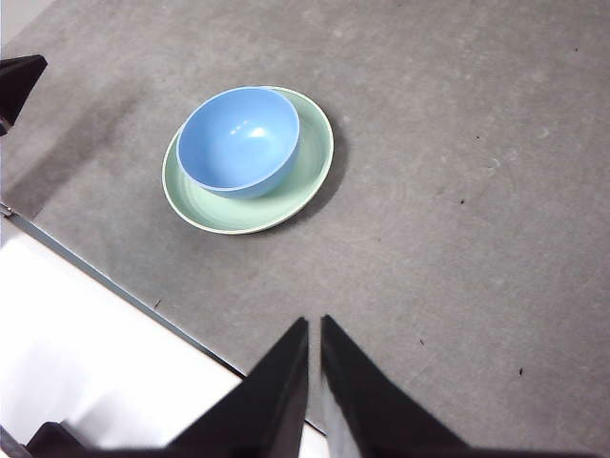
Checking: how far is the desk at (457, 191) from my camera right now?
17.3 inches or so.

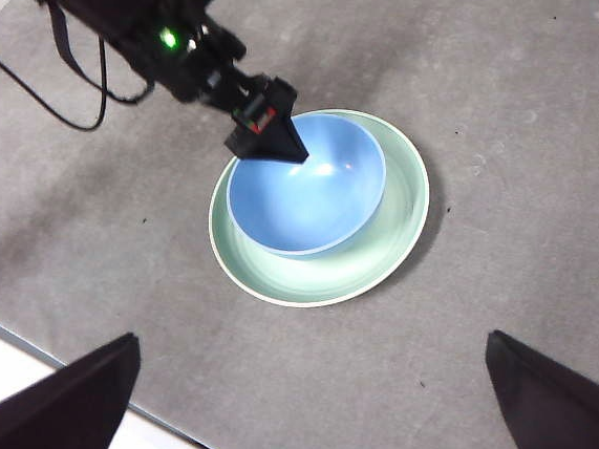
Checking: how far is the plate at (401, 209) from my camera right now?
16.4 inches or so.

